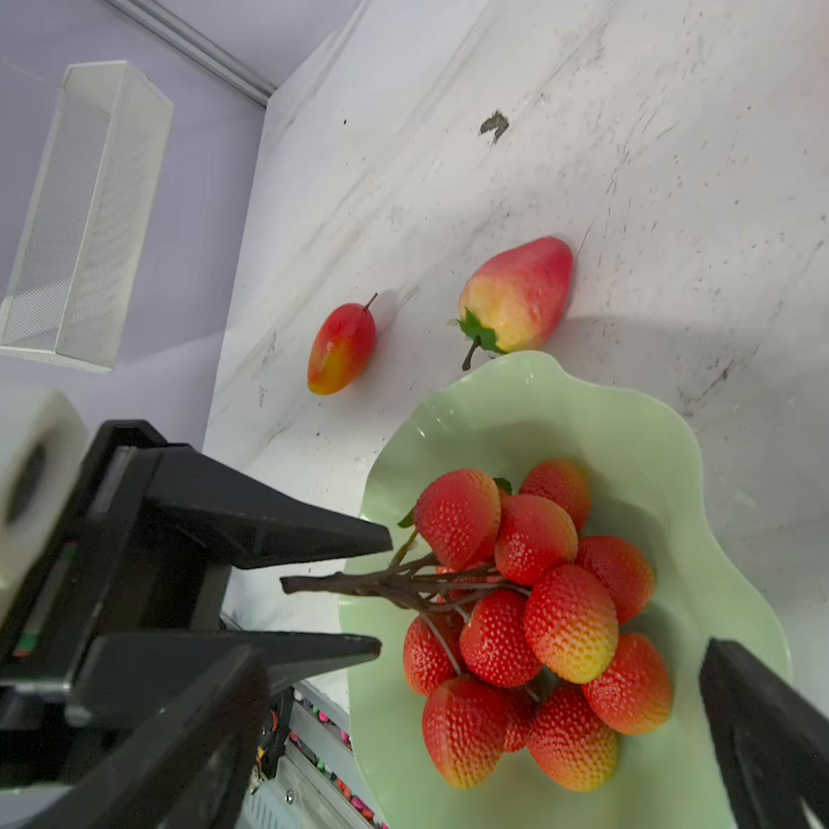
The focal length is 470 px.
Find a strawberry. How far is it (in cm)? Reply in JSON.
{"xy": [627, 695], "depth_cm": 18.9}
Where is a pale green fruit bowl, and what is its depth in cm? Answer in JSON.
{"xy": [517, 416], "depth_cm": 24.8}
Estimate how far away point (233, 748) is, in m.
0.085
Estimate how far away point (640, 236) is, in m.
0.262
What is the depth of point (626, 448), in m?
0.199
